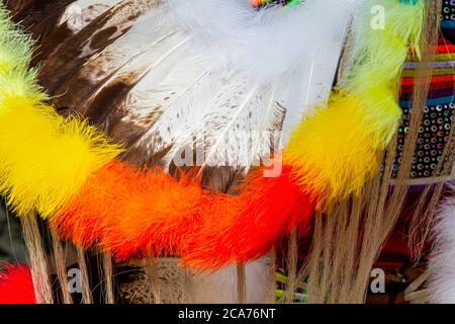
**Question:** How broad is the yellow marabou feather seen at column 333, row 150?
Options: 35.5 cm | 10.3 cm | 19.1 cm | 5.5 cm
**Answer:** 10.3 cm

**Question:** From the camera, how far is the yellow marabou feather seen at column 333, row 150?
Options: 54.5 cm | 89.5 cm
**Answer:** 89.5 cm

